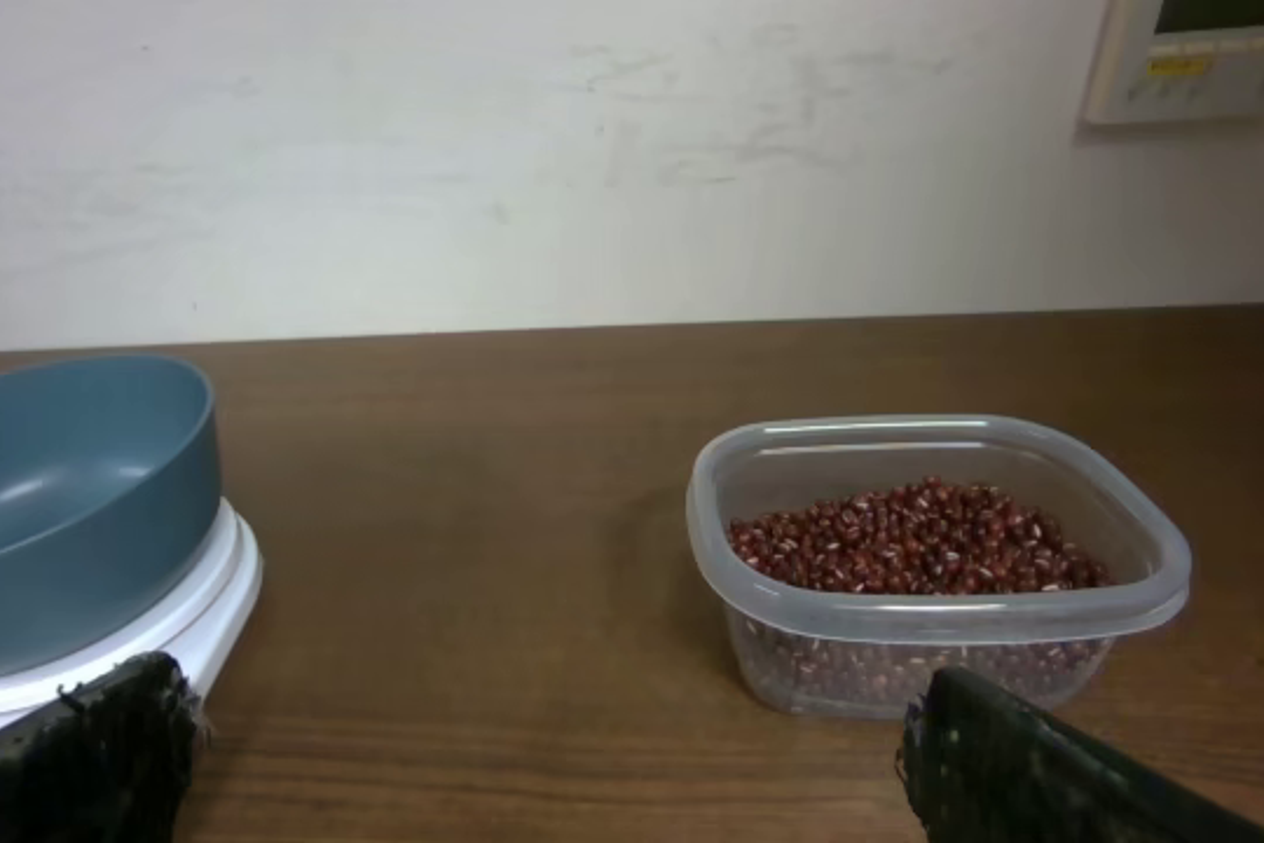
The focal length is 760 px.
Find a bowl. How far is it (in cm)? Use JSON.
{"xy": [839, 654], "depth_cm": 25.1}
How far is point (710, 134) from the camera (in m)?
0.544
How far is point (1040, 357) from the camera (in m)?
0.531
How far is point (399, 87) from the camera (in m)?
0.540
